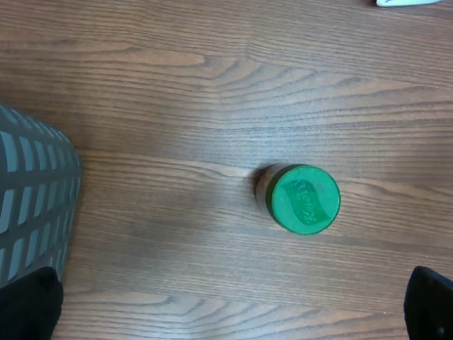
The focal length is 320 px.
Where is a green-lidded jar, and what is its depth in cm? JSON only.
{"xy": [298, 192], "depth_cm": 29.3}
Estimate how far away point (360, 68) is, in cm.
37.6
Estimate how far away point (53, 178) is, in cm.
24.6
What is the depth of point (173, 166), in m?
0.369
